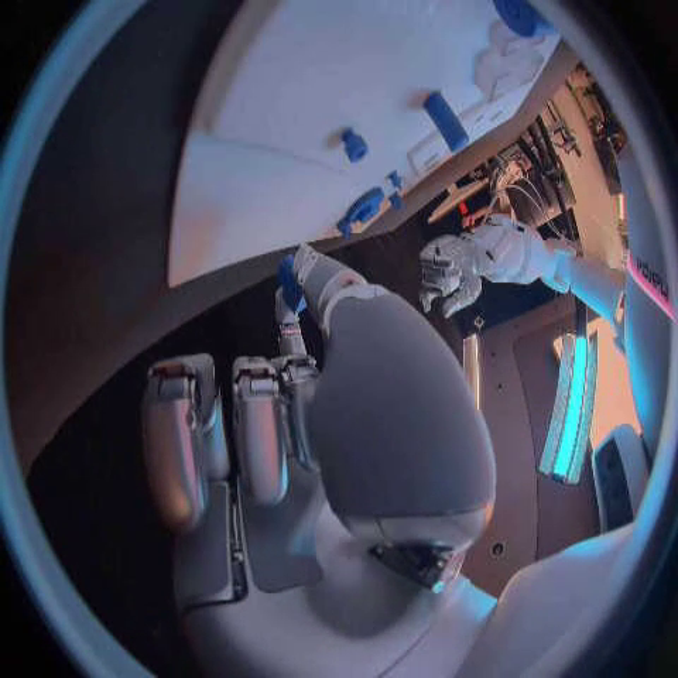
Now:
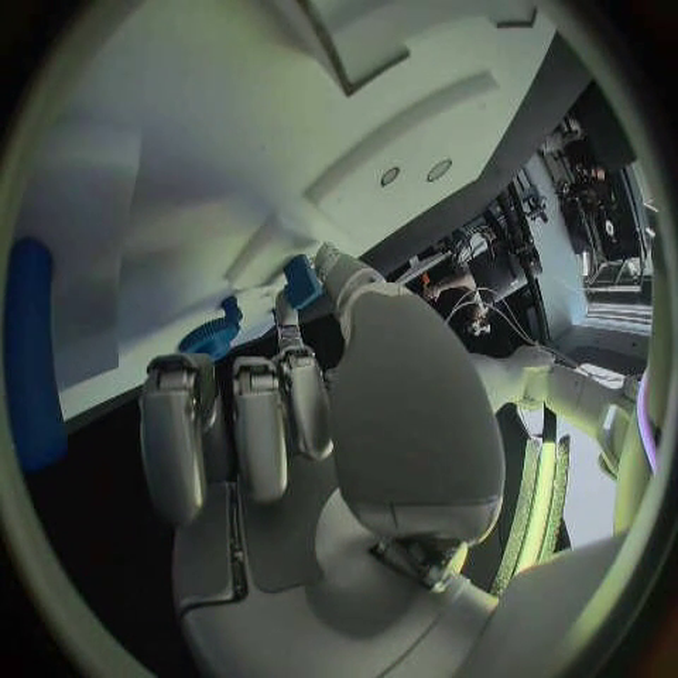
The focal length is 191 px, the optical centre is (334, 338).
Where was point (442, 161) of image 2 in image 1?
[497, 112]
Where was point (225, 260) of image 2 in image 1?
[415, 143]
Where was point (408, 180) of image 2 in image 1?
[482, 120]
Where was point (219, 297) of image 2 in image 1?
[394, 167]
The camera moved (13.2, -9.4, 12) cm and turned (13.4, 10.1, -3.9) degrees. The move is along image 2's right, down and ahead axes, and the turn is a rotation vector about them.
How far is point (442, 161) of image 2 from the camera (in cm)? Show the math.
Match in image 1: (497, 112)
Lens distortion: too large to triangulate
Depth ≈ 9.8 cm
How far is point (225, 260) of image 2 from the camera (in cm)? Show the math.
Match in image 1: (415, 143)
Lens distortion: too large to triangulate
Depth ≈ 9.4 cm
